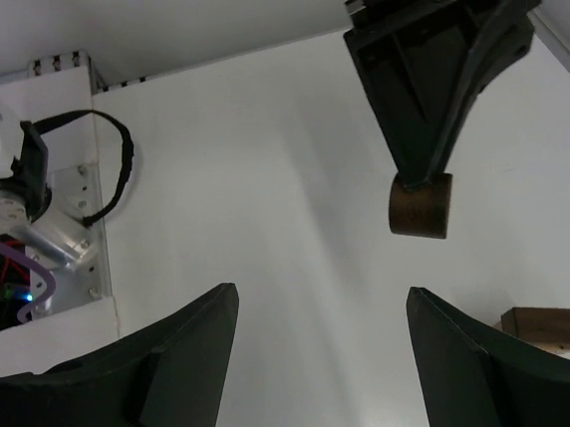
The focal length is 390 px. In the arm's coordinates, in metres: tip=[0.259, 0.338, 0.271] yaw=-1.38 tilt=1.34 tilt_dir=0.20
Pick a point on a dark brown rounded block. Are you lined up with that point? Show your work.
Dark brown rounded block: at (420, 213)
Spot straight below the gripper: (323, 394)
Gap right in the picture: about 0.049 m
Gap up in the picture: about 0.055 m
Picture right, in the arm's axes = (cos(yaw), sin(yaw)) = (cos(-1.38), sin(-1.38)) = (0.190, -0.982)
Picture up, in the arm's axes = (-sin(yaw), cos(yaw)) = (0.982, 0.190)
Move = gap right * picture right + gap up * picture up = 0.049 * (0.190, -0.982) + 0.055 * (0.982, 0.190) = (0.063, -0.038) m
Goal = tip + move = (0.259, 0.338) + (0.063, -0.038) = (0.322, 0.300) m
Distance to move = sqrt(0.063^2 + (-0.038)^2) = 0.074 m
Lined up (within 0.02 m)? 0.074 >= 0.02, so no
